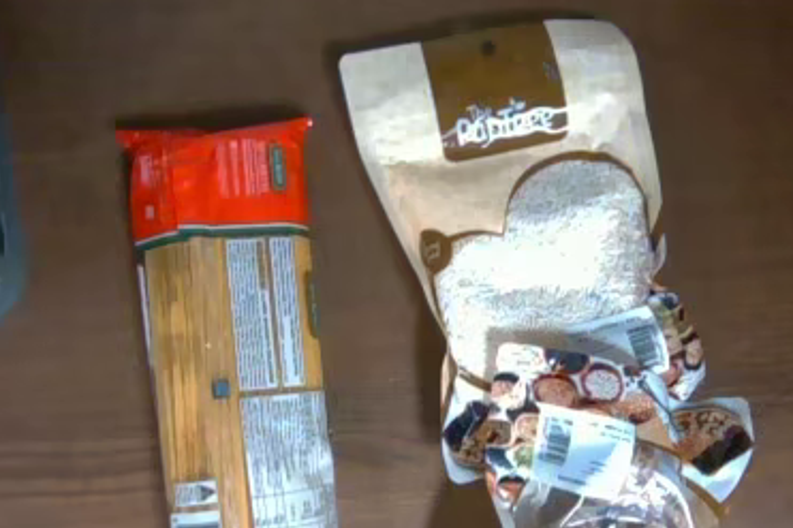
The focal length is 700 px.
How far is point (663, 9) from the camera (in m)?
0.412
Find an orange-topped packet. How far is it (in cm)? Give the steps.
Position in the image: (216, 182)
Opposite edges: (159, 423), (325, 409)
Span in pixels = sqrt((325 - 159)^2 + (423 - 409)^2) = 167 px
Physical span: about 8.1 cm
Distance = focal length * physical span / span in pixels = 700 * 8.1 / 167 = 34.0 cm
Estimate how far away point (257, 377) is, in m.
0.336
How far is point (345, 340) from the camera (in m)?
0.377
